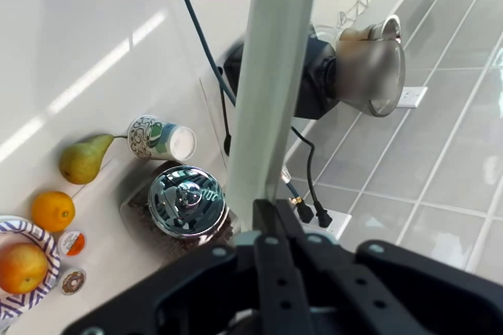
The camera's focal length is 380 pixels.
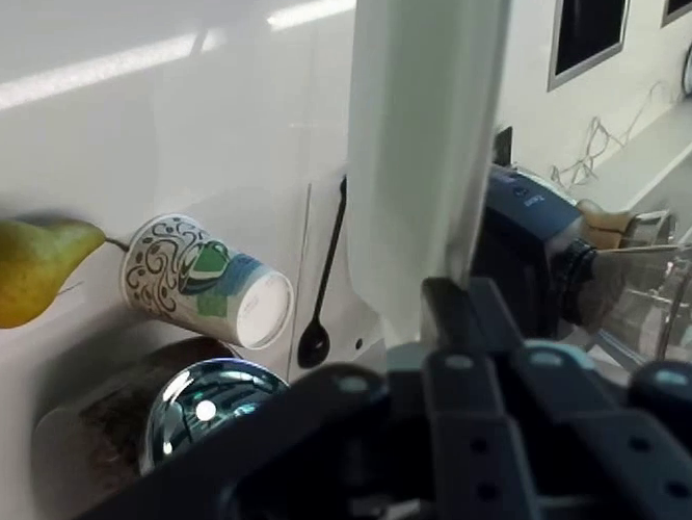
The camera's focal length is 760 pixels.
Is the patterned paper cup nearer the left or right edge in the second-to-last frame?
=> Left
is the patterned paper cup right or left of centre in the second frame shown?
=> Left
